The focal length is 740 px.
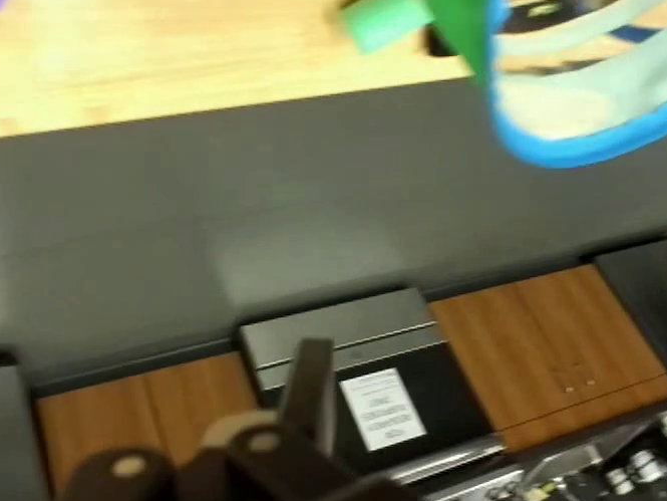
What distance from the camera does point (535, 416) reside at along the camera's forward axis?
296.5cm

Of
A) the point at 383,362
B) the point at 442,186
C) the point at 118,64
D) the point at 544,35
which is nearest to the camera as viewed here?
the point at 544,35

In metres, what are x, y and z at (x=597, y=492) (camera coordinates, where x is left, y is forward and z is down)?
(-1.151, 3.075, 1.056)

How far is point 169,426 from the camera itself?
2821mm

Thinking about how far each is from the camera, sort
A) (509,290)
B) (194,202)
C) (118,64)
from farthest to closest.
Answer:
(509,290), (194,202), (118,64)

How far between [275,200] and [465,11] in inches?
87.09

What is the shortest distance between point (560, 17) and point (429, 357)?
275.4cm

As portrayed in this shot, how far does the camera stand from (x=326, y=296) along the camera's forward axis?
3.059 m

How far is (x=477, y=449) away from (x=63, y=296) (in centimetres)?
158.6

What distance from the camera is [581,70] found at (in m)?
0.346

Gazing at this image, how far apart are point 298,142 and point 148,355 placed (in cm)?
117.2

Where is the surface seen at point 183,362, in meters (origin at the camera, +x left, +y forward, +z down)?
(0.597, 2.998, 0.453)

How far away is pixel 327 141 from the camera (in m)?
2.288

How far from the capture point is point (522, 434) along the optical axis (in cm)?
290.9

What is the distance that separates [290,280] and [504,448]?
1.072 metres

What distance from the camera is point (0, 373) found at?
8.752 feet

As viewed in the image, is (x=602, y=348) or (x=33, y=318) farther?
(x=602, y=348)

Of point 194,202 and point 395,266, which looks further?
point 395,266

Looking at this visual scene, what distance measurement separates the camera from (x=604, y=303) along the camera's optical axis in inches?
135.19

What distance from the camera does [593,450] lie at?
9.857 feet

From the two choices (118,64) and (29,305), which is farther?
(29,305)

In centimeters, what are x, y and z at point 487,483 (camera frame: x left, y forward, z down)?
(-59.7, 276.2, 90.1)

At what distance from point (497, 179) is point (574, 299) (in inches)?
37.40
